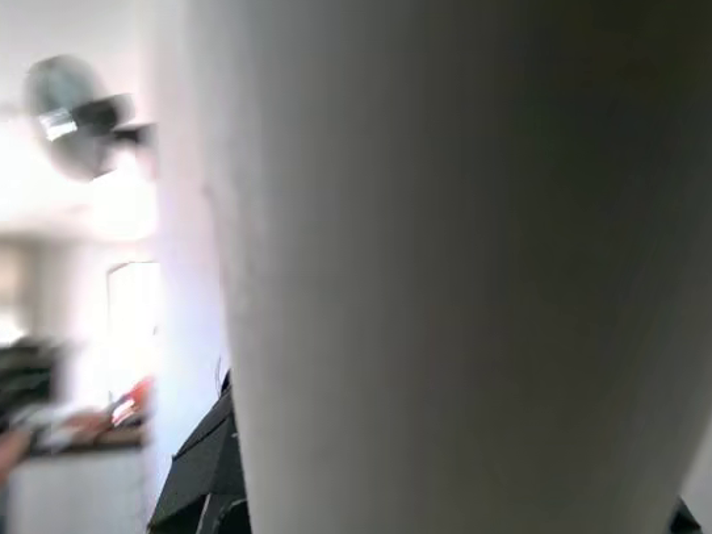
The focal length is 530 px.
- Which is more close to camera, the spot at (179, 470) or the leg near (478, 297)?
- The closer one is the leg near (478, 297).
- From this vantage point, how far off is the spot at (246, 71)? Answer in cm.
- Roughly 4.7 cm.
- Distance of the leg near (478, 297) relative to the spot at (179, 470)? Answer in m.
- They're about 0.046 m apart.
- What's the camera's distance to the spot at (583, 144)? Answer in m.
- The camera is 0.041 m from the spot at (583, 144).
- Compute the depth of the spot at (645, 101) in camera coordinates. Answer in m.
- Somewhere near 0.040 m.
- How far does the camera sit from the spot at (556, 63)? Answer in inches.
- I'd estimate 1.5 in.
